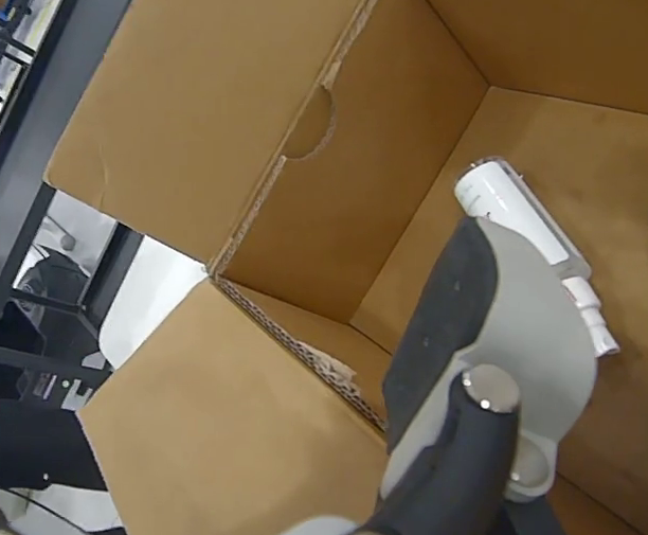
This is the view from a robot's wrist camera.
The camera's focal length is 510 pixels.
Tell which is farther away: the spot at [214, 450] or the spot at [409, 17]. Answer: spot at [409, 17]
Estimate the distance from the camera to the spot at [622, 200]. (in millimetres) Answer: 354
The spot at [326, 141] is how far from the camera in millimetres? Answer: 340
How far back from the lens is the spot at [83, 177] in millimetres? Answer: 289
